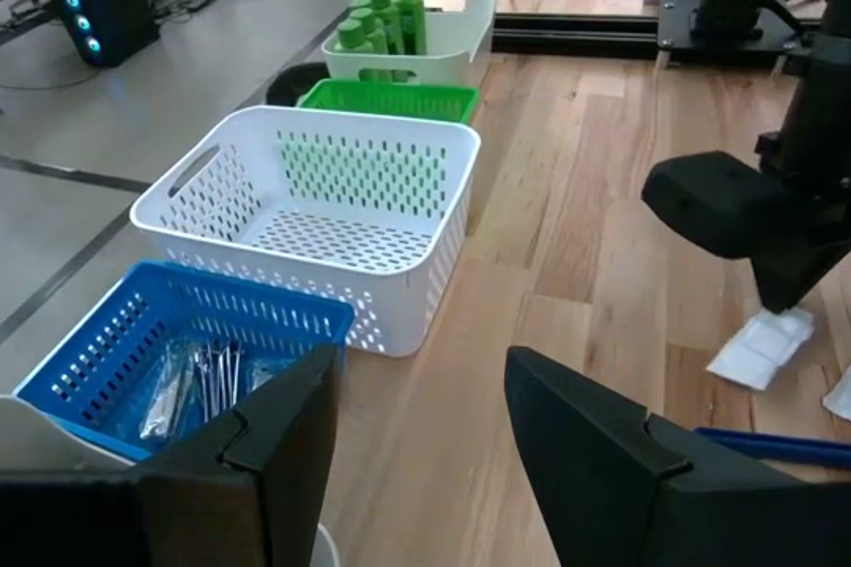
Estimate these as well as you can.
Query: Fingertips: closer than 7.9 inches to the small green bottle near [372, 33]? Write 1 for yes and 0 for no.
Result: 0
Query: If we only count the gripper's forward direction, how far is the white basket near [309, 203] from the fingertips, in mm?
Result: 329 millimetres.
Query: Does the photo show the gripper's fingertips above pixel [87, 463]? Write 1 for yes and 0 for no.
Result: 1.
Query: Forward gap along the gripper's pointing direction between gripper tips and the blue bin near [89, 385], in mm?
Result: 160 millimetres.
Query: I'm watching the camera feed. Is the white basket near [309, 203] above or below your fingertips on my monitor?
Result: Above.
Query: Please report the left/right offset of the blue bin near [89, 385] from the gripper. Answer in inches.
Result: Left by 7.1 inches.
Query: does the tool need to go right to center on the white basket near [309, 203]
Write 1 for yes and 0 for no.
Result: 0
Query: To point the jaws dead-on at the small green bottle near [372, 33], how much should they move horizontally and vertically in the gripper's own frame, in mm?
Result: Left by 20 millimetres; up by 117 millimetres.
